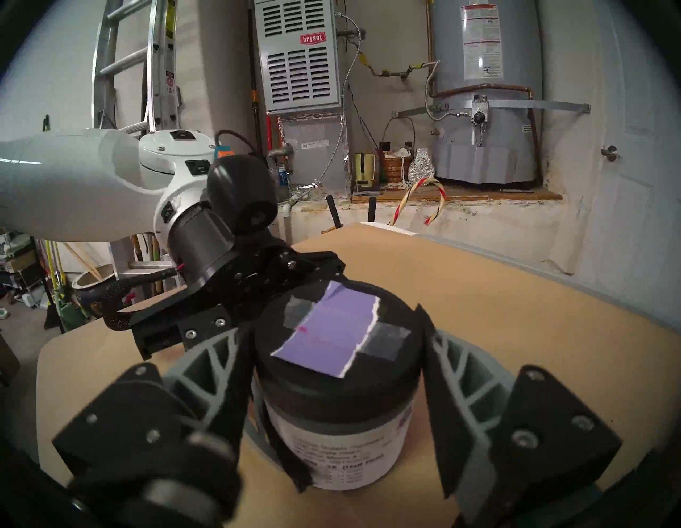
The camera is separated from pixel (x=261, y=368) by 90 mm.
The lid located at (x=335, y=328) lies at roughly 102 mm from the camera.
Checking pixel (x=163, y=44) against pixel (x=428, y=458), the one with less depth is pixel (x=428, y=458).
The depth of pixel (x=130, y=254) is 1157 mm.
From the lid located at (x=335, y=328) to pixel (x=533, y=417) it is 70 mm.
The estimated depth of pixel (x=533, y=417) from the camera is 52 mm.
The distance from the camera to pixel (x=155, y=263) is 1105 mm.
